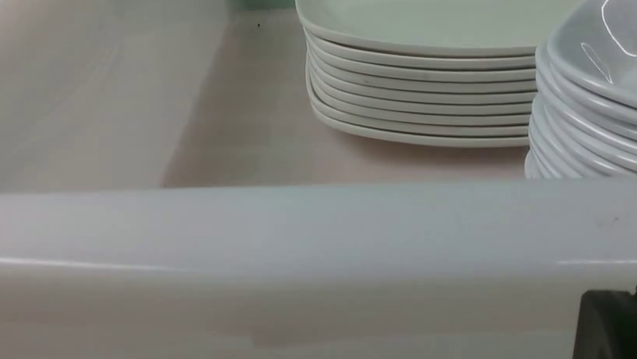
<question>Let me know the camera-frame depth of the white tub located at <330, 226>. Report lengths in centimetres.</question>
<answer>12.9 centimetres</answer>
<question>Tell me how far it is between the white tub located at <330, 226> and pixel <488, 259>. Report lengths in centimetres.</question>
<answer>2.9 centimetres</answer>
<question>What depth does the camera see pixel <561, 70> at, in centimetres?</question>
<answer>25.5 centimetres</answer>
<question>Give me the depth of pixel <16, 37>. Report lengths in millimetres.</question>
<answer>273 millimetres</answer>
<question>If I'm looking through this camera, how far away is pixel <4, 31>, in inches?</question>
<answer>10.4 inches</answer>
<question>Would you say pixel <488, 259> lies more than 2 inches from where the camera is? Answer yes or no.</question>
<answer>Yes</answer>
